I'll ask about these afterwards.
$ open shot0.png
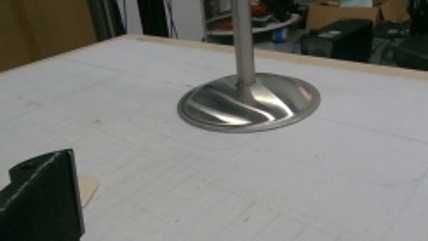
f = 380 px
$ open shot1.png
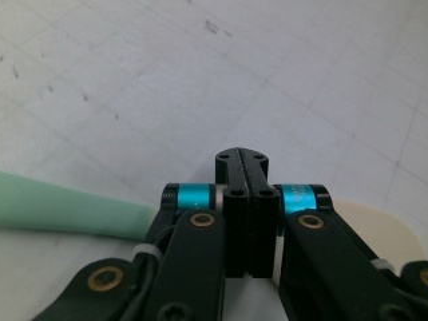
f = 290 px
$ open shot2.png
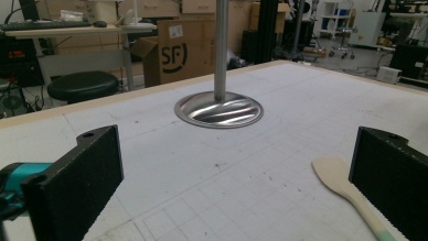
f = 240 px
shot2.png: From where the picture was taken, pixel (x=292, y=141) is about 13 inches away.
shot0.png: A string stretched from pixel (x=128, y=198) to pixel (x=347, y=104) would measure 9 inches.
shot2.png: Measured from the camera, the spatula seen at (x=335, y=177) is 10 inches away.
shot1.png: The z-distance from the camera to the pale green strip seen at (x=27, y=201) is 4 inches.
